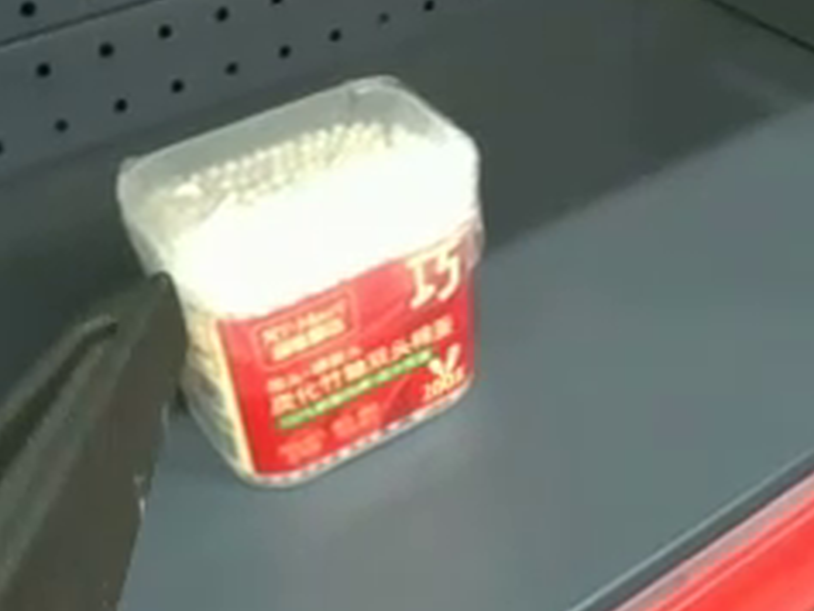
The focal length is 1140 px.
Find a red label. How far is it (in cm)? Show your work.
Pixel: (355, 358)
Endpoints: (240, 404), (469, 321)
Apparent size = √((469 − 240)² + (404 − 321)²) = 244 px
True size ≈ 7.1 cm
Distance from the camera = focal length × true size / apparent size = 1140 × 7.1 / 244 = 33.2 cm
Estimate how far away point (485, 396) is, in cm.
36.6
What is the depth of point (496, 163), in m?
0.471
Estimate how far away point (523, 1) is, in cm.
58.4
